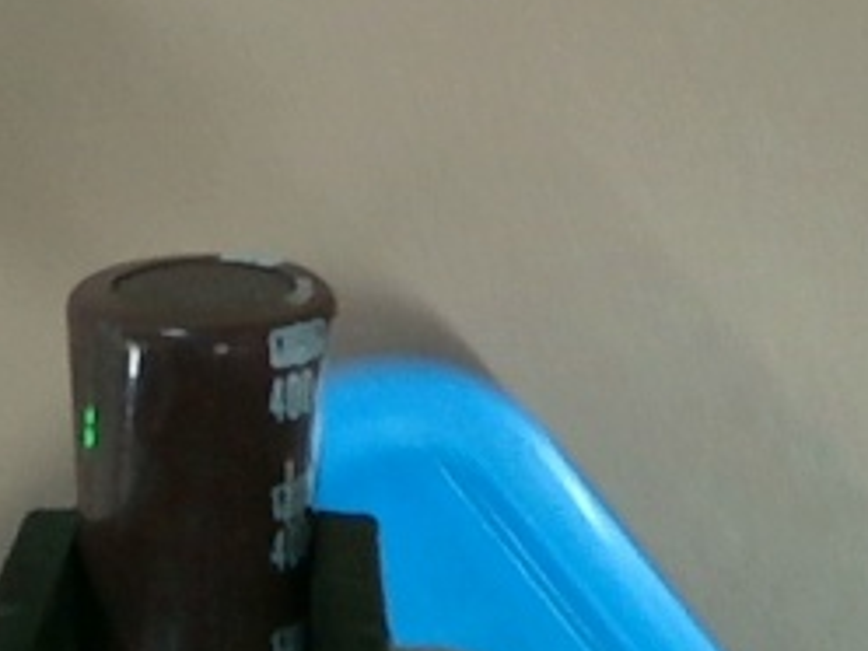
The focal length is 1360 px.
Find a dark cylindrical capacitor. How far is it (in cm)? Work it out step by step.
Location: (194, 355)
Endpoints: (82, 558), (306, 558)
Apparent size = 306 - 82 = 224 px
True size ≈ 2.4 cm
Depth = focal length · true size / apparent size = 1360 · 2.4 / 224 = 14.6 cm
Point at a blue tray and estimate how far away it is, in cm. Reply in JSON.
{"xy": [516, 568], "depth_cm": 29.0}
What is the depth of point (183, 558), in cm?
14.2
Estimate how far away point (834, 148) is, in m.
0.282
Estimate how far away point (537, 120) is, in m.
0.285
